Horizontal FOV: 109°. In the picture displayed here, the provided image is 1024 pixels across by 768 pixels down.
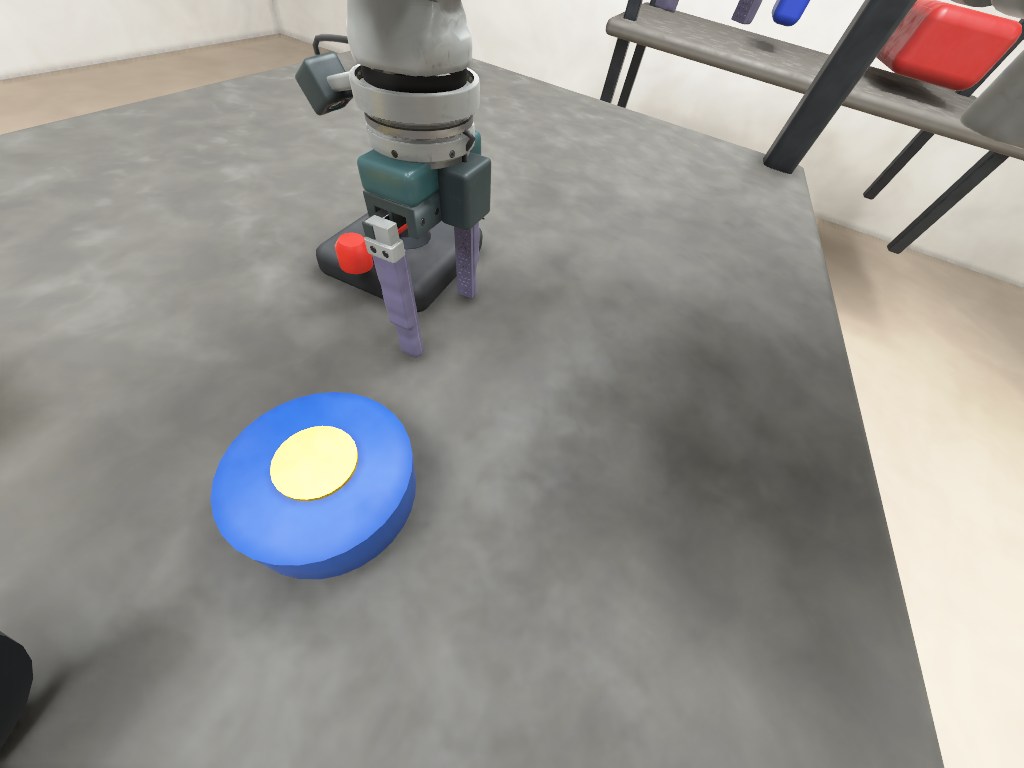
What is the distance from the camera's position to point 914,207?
2.432m

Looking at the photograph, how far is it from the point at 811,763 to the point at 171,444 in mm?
422

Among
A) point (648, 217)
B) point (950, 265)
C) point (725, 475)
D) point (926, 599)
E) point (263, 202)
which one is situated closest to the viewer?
point (725, 475)

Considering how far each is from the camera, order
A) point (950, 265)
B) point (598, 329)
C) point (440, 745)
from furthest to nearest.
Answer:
1. point (950, 265)
2. point (598, 329)
3. point (440, 745)

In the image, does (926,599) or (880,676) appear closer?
(880,676)

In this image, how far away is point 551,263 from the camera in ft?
1.423

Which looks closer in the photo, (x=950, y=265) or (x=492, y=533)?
(x=492, y=533)

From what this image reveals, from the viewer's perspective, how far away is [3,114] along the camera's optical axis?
185.1 centimetres

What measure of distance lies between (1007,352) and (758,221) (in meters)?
2.663

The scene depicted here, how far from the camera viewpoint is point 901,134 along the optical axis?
7.310 ft

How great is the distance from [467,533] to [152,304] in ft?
1.070

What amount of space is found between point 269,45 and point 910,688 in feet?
15.272

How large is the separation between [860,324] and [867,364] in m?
0.328

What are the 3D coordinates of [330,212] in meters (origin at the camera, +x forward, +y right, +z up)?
(0.426, -0.210, 0.198)

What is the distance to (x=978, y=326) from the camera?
6.881 ft

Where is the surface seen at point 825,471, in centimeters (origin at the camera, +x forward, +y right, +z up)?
(31.5, 26.8, -7.5)

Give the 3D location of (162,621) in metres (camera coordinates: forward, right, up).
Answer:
(0.191, -0.181, -0.123)

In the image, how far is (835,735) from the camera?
0.207 meters

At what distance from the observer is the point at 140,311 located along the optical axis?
11.96 inches

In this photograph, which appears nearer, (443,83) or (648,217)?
(443,83)

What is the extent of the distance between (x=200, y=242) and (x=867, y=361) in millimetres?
2420

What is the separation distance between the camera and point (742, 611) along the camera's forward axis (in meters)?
0.238

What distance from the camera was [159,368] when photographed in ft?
0.905
